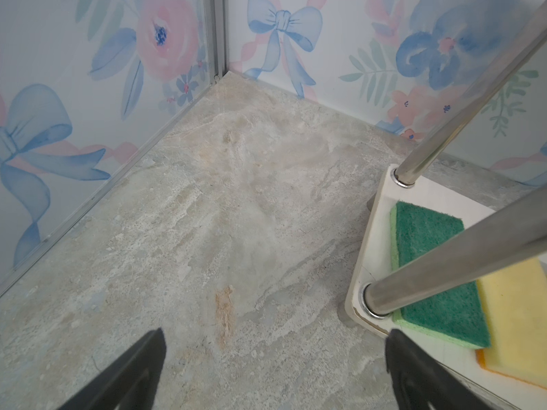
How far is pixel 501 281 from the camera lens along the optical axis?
20.7cm

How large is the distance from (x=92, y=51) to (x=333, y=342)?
1.356 ft

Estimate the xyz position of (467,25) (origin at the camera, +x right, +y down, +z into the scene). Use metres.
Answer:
(0.284, -0.244, 0.341)

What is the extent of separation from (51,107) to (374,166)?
0.441 m

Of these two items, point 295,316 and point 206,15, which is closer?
point 295,316

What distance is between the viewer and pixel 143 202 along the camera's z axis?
29.6cm

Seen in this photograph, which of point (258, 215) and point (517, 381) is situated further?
point (258, 215)

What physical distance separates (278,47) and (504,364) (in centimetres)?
51.8

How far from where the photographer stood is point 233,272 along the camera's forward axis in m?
0.264

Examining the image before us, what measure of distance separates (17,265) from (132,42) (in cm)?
30.2

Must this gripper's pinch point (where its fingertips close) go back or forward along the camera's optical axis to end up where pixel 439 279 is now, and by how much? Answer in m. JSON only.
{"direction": "forward", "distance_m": 0.035}

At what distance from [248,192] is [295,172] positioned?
0.084 metres

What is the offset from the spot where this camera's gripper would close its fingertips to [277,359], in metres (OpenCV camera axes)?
(0.004, 0.090, 0.131)

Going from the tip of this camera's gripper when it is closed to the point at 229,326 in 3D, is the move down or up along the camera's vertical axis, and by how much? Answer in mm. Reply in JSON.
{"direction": "down", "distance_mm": 64}

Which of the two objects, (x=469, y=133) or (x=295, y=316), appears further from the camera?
(x=469, y=133)

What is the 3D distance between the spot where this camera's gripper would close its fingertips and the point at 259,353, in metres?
0.157

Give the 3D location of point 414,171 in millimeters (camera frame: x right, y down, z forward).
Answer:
(164, -36, 266)

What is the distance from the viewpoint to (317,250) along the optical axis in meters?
0.293

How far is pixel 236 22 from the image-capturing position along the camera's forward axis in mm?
454

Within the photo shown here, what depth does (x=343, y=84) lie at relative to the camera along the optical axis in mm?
457

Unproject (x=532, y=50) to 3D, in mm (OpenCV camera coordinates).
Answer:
(182, -102, 164)

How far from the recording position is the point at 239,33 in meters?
0.466

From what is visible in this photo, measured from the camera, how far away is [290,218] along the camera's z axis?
314 mm

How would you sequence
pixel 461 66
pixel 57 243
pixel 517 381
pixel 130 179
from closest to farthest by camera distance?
1. pixel 517 381
2. pixel 57 243
3. pixel 130 179
4. pixel 461 66

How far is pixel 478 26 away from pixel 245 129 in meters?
0.370

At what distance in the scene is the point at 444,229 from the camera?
0.752 feet

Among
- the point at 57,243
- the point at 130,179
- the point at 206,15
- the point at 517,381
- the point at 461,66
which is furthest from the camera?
the point at 206,15
